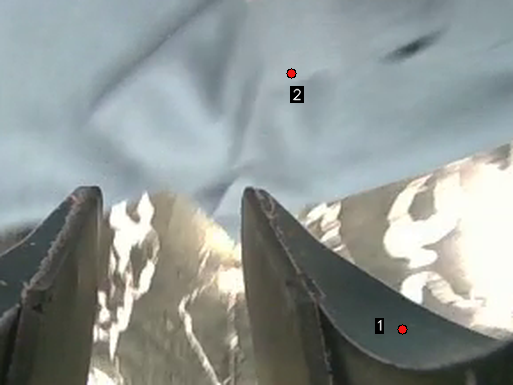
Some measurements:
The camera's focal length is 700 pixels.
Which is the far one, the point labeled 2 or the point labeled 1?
The point labeled 2

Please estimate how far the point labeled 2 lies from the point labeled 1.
193 millimeters

